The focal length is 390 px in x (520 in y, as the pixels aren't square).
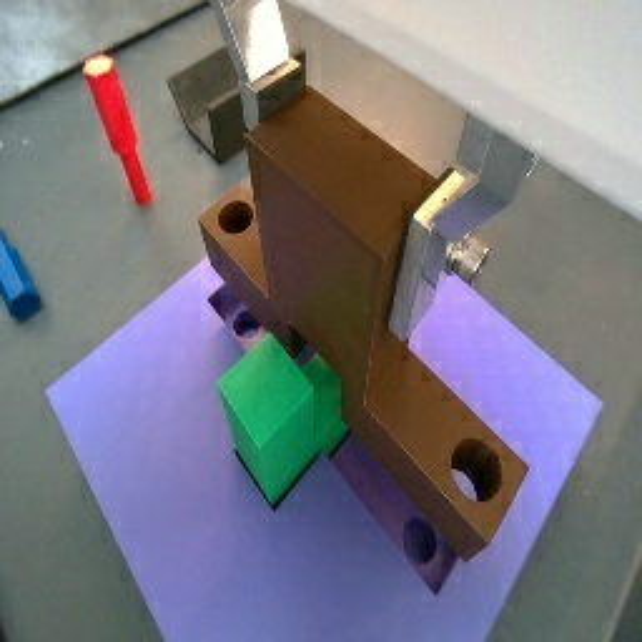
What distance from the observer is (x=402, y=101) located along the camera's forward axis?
0.45 metres

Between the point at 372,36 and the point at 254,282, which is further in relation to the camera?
the point at 254,282

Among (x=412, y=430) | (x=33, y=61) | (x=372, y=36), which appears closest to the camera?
(x=372, y=36)

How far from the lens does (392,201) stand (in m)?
0.12

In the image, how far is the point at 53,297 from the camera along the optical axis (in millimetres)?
327

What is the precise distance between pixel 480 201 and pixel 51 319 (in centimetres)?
33.6

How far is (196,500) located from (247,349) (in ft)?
0.28

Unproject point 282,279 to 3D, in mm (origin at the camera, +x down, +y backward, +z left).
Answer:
(-15, -174, 14)

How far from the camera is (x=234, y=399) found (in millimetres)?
162

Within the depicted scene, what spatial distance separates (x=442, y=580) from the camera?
0.20 metres

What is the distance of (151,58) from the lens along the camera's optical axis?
492mm

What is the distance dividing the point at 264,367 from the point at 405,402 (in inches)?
2.48

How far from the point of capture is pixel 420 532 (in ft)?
0.72

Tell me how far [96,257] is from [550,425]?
1.181 feet

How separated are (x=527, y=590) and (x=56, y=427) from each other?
0.32 m

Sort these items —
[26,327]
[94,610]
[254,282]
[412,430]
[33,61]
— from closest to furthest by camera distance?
[412,430] < [254,282] < [94,610] < [26,327] < [33,61]

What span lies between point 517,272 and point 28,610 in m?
0.39

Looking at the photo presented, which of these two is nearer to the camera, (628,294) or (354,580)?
(354,580)

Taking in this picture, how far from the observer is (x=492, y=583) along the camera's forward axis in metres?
0.18

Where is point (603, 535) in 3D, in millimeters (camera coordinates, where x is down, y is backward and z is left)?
(99, -243, -181)

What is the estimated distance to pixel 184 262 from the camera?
34.3 cm

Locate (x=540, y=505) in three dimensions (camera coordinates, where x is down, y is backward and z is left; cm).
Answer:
(7.0, -19.9, -11.6)

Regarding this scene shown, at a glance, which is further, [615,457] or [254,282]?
[615,457]
